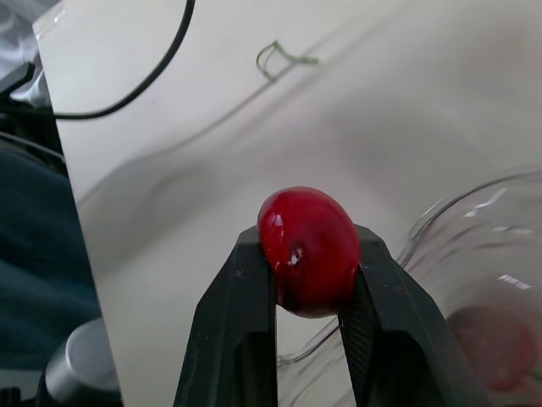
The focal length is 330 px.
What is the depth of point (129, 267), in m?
0.221
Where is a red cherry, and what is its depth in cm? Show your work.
Position in the image: (309, 241)
Endpoints: (294, 187), (330, 313)
Size in pixels = √((330 - 294)² + (313 - 187)²) = 131 px
Real size ≈ 2.9 cm
Depth = focal length × real size / size in pixels = 330 × 2.9 / 131 = 7.3 cm
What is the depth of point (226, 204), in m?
0.215
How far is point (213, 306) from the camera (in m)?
0.062
